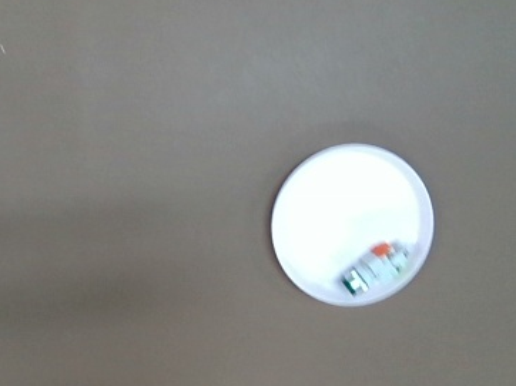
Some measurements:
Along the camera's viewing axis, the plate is 0.641 m out.
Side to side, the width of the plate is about 0.187 m.
